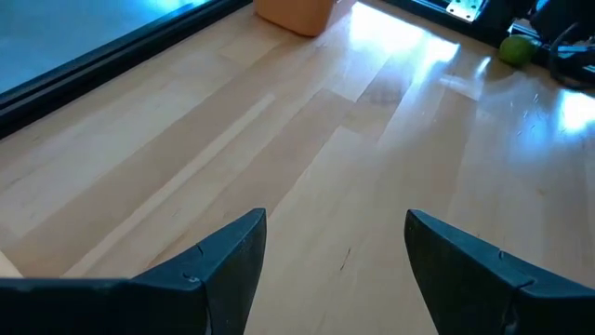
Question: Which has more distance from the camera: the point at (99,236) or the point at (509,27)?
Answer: The point at (509,27)

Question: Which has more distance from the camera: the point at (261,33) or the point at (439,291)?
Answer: The point at (261,33)

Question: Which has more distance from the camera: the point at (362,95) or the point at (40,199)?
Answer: The point at (362,95)

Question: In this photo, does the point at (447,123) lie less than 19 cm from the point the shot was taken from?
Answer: No

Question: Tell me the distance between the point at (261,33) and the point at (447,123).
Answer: Roughly 28.1 cm

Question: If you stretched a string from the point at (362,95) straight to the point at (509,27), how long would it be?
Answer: Roughly 32.5 cm

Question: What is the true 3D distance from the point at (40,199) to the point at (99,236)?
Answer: Roughly 6.1 cm

